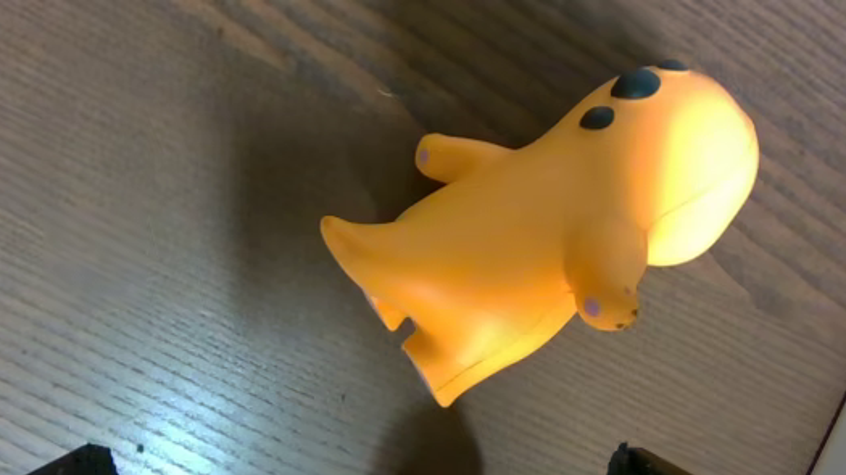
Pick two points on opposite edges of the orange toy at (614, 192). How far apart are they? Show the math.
Real size ≈ 13.1 cm
Opposite edges: (369, 299), (753, 132)
Apparent size = √((753 − 369)² + (299 − 132)²) = 419 px
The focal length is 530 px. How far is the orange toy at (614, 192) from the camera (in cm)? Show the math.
Distance from the camera = focal length × real size / apparent size = 530 × 13.1 / 419 = 16.6 cm
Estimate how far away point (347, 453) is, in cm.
21.3
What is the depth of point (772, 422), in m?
0.236
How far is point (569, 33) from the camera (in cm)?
21.0
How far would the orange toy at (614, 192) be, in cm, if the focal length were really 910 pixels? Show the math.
Distance from the camera = focal length × real size / apparent size = 910 × 13.1 / 419 = 28.5 cm
